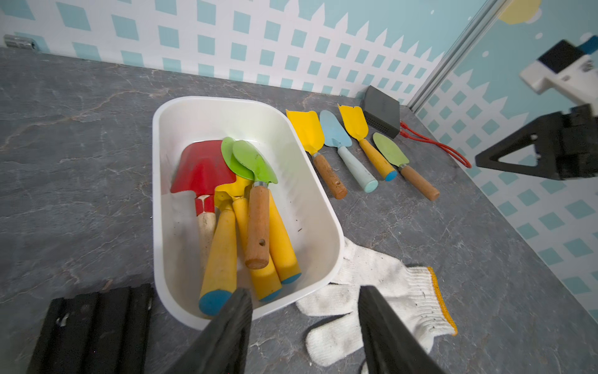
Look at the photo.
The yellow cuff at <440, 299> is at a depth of 10.8 inches.
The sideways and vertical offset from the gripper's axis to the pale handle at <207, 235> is 3.6 inches left and 1.9 inches down.
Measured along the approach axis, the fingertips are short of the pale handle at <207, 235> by 3.8 inches.
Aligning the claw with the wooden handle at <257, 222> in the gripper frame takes 1.7 inches left and 1.6 inches down.
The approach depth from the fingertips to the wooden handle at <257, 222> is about 4.1 inches.
